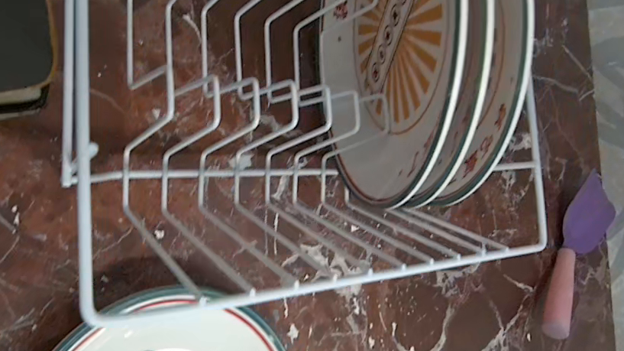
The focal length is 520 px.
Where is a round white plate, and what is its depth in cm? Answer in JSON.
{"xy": [395, 34], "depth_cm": 31.3}
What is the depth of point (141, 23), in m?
0.338
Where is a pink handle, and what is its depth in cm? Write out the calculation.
Position in the image: (563, 280)
Endpoints: (555, 338), (564, 247)
Size in pixels = √((564 − 555)² + (338 − 247)²) = 91 px
Physical size ≈ 10.2 cm
Distance from the camera = focal length × physical size ÷ size in pixels = 520 × 10.2 ÷ 91 = 58.3 cm
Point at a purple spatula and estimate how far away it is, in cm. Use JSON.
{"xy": [588, 212], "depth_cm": 60.9}
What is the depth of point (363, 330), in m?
0.419
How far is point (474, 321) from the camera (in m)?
0.499
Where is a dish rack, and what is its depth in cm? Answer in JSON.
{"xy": [221, 180], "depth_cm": 36.0}
